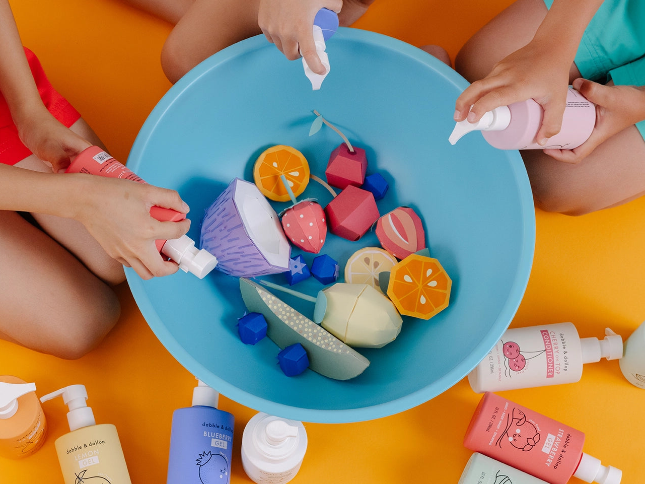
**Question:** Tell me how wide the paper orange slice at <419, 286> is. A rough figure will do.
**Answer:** 7 cm

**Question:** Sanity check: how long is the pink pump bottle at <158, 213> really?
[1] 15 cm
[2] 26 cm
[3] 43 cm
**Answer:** [1] 15 cm

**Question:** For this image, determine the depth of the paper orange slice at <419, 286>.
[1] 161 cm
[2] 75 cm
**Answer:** [2] 75 cm

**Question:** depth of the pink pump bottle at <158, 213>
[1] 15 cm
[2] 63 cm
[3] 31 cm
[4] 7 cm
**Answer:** [2] 63 cm

